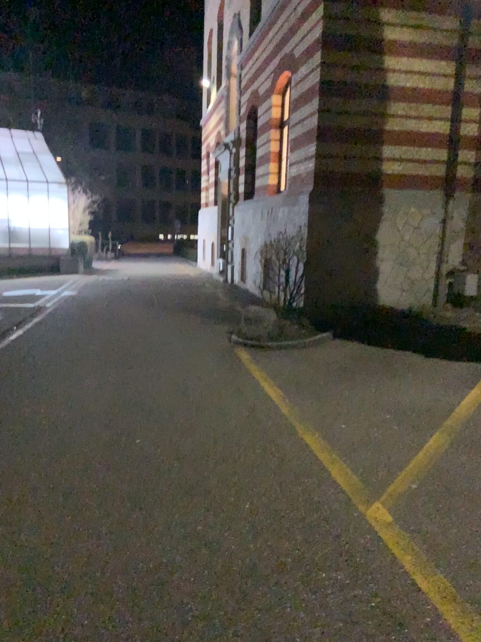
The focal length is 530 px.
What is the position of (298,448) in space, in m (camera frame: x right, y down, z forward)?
(0.43, 0.98, 3.88)

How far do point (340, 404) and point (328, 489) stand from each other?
1.66m

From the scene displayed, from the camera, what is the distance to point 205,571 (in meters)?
2.48

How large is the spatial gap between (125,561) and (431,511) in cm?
171

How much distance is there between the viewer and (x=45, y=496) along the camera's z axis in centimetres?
322

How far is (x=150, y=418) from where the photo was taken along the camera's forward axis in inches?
179

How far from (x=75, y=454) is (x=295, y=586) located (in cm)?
206

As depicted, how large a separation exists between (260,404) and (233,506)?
6.30ft

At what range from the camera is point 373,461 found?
3682 millimetres

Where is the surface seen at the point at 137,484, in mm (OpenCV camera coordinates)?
(-643, 1075, 3367)

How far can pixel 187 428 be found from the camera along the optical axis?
14.2 ft

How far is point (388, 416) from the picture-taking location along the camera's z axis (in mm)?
4531

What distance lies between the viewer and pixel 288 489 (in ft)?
10.8

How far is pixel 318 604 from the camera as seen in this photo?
88.9 inches

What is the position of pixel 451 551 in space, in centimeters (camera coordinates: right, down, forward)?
(104, 117, 262)

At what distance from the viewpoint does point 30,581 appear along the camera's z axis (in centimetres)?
242
